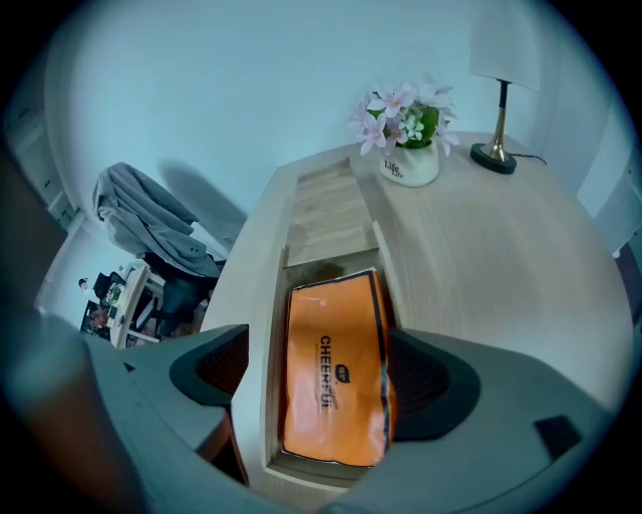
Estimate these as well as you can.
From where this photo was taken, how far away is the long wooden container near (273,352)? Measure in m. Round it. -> Roughly 0.11 m.
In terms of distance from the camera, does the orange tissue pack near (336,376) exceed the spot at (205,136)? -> No.
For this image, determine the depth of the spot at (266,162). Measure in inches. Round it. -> Roughly 21 in.
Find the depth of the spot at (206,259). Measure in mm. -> Roughly 731 mm.
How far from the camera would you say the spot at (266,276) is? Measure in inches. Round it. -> Roughly 10 in.
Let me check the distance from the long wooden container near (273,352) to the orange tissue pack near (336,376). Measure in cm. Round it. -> Roughly 6 cm.
